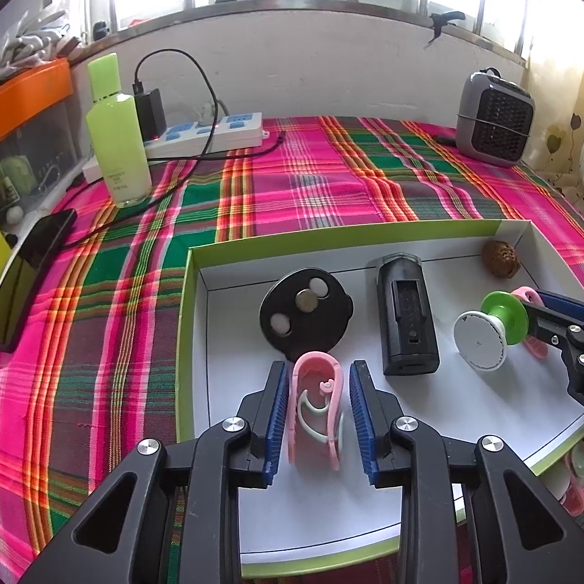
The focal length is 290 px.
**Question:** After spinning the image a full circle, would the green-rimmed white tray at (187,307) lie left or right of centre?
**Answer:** left

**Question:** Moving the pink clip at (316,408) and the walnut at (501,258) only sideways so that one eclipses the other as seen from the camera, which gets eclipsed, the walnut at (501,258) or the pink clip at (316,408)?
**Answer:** the walnut

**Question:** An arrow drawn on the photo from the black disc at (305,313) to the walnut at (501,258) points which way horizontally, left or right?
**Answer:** right

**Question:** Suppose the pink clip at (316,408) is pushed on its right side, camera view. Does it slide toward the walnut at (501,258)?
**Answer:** no

